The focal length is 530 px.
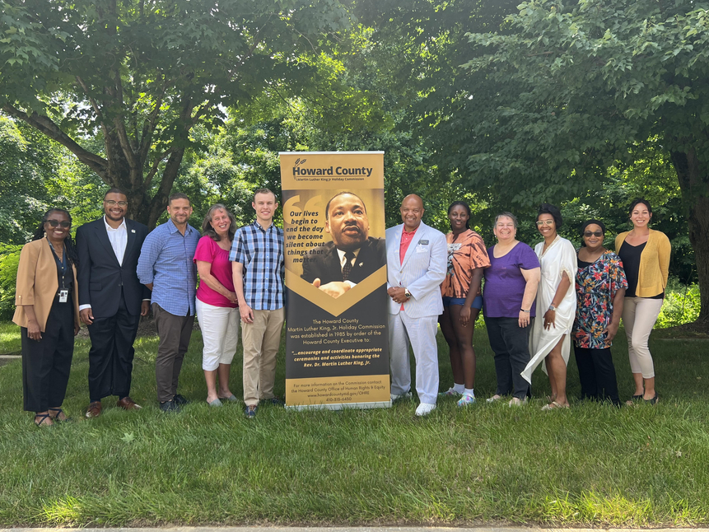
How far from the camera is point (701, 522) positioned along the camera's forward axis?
2.86 metres

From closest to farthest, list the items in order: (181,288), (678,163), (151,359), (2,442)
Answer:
(2,442), (181,288), (151,359), (678,163)

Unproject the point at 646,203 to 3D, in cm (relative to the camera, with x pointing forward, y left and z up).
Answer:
(488, -272, 59)

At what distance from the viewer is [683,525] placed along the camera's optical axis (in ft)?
9.34

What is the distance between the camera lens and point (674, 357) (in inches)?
289

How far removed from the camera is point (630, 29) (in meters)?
5.76

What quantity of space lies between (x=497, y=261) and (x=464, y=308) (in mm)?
552

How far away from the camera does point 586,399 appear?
4910 millimetres

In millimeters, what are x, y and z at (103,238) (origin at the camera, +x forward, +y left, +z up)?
(4960, 2334, 256)

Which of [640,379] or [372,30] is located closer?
[640,379]

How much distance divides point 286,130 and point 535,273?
48.1ft

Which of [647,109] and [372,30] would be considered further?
[372,30]

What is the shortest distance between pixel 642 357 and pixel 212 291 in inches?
162

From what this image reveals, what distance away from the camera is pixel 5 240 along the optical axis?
756 inches

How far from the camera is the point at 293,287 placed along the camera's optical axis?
16.3ft

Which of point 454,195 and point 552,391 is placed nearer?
point 552,391

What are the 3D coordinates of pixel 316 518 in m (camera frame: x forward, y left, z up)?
(3.01, 0.21, -1.44)

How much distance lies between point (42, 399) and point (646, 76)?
6599 millimetres

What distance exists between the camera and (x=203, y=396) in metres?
5.62

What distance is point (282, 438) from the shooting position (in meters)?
4.07

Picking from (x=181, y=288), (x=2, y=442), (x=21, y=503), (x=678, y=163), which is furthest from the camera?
(x=678, y=163)

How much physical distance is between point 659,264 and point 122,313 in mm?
5044

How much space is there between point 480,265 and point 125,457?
11.0 ft
